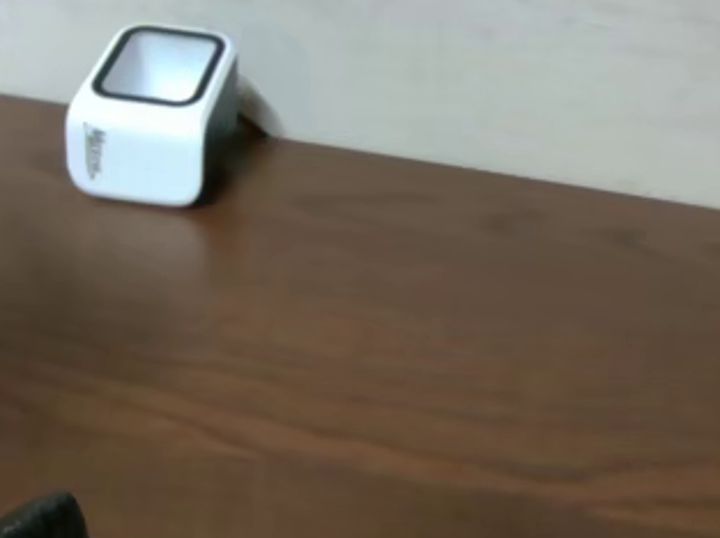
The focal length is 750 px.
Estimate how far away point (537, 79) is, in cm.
56.9
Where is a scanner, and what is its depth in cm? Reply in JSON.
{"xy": [152, 116], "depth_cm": 44.5}
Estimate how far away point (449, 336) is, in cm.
40.6
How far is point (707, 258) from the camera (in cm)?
52.4
